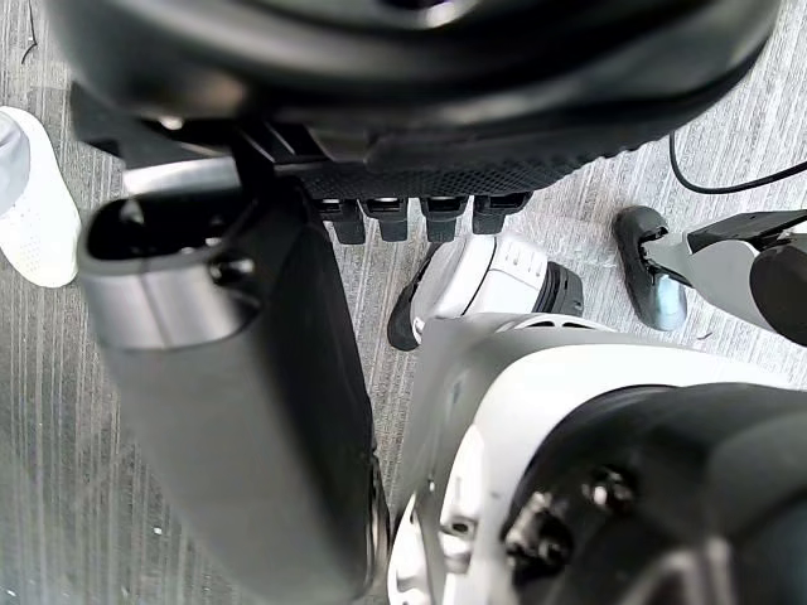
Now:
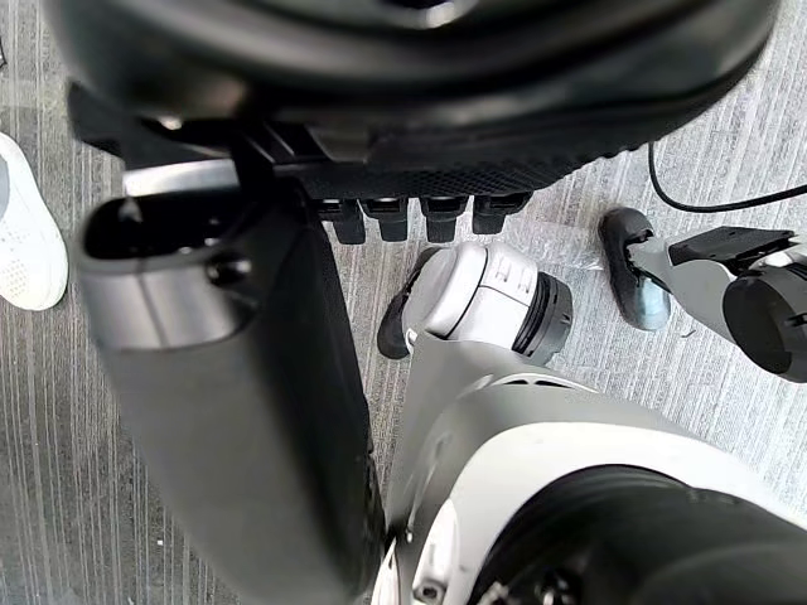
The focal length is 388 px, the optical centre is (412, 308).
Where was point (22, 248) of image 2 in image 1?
[39, 225]
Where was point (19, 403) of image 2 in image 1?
[26, 382]
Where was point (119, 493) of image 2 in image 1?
[119, 477]
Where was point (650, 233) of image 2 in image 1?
[665, 231]
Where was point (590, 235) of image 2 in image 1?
[606, 231]
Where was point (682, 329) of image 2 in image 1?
[698, 331]
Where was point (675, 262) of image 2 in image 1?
[695, 249]
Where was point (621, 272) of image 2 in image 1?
[635, 271]
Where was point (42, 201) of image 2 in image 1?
[62, 179]
